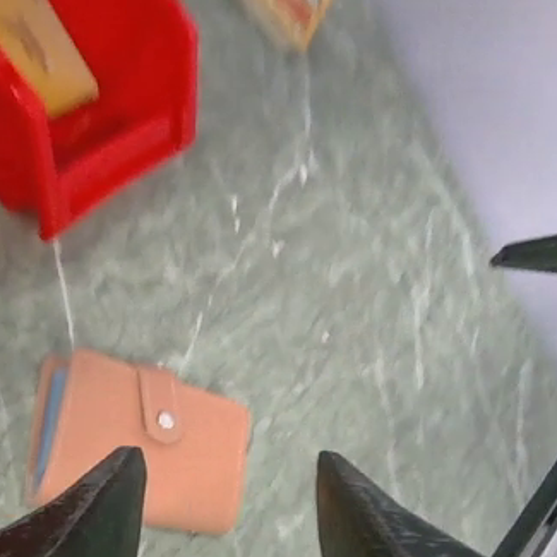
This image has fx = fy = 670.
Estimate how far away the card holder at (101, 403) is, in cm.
34.4
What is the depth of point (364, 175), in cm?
52.8
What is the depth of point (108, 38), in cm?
36.4
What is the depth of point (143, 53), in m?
0.358
